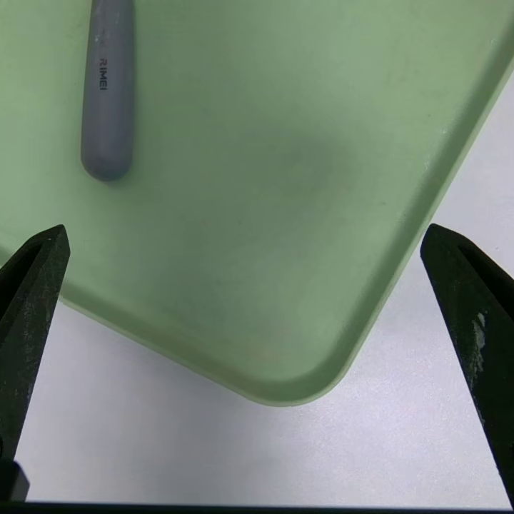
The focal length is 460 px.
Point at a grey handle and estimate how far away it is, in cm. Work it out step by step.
Pixel: (106, 155)
Edges: (84, 88), (133, 90)
Span in the image = √((133 - 84)² + (90 - 88)²) = 49 px
Physical span ≈ 2.1 cm
Depth = focal length · physical span / span in the image = 460 · 2.1 / 49 = 19.7 cm
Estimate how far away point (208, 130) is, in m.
0.221
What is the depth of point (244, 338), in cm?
22.9
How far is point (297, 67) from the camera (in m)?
0.214
